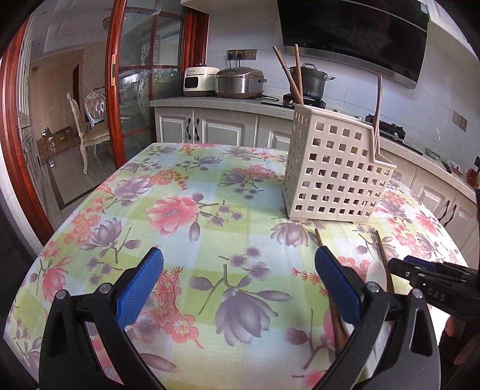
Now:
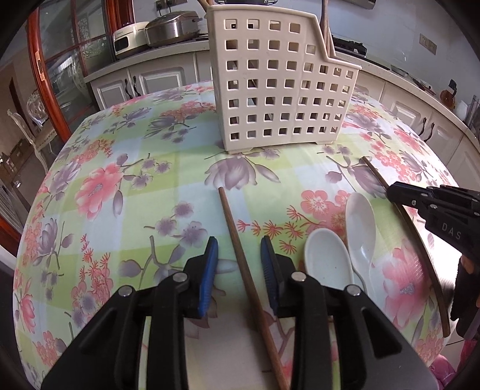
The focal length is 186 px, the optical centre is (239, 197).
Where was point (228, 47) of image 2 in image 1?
[313, 143]
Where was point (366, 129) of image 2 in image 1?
[393, 214]
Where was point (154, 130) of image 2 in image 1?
[226, 181]
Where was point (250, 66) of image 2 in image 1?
[323, 160]
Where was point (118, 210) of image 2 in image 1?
[195, 237]
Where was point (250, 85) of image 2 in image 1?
[320, 173]
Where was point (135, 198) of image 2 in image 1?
[212, 233]
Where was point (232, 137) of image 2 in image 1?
[297, 208]
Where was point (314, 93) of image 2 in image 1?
[360, 185]
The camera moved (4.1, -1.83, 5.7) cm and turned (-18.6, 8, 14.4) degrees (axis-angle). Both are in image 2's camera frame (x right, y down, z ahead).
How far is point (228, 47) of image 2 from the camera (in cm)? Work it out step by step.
Match in image 1: (313, 143)
Lens distortion: too large to triangulate
Depth by eye ≈ 10.7 cm
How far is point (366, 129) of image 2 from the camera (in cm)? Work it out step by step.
Match in image 1: (393, 214)
Lens distortion: too large to triangulate
Depth by eye ≈ 24.6 cm
